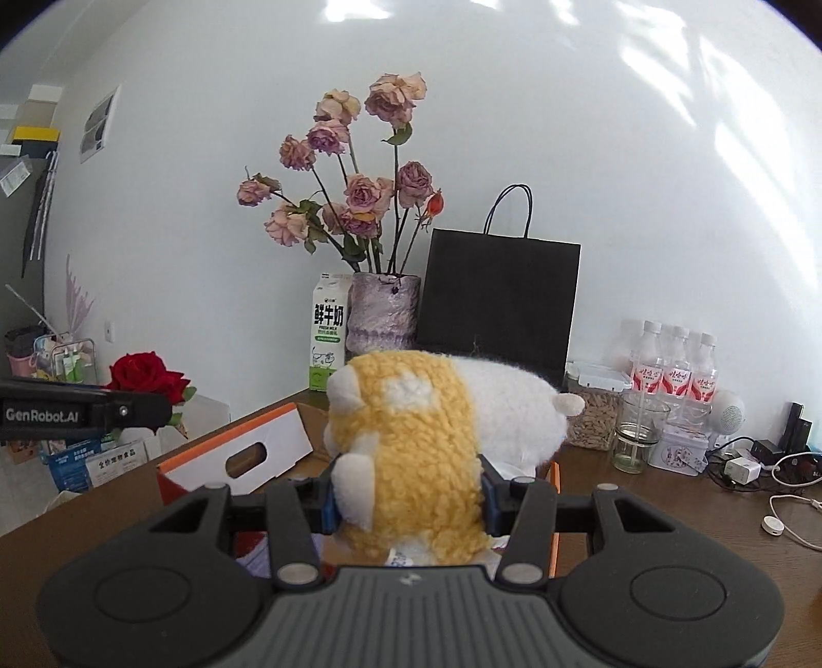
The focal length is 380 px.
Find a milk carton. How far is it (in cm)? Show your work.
Position in the image: (329, 314)
Endpoints: (323, 391), (333, 274)
Size in the image = sqrt((333 - 323)^2 + (391 - 274)^2) = 117 px
Actual size: about 23.2 cm
Distance from the camera = focal length * actual size / size in the image = 380 * 23.2 / 117 = 75.4 cm
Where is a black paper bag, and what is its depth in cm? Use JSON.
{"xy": [498, 298], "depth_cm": 59.8}
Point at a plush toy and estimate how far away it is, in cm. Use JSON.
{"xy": [412, 418], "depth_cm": 12.5}
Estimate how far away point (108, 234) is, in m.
1.119
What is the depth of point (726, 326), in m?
0.543
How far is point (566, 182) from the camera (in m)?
0.603
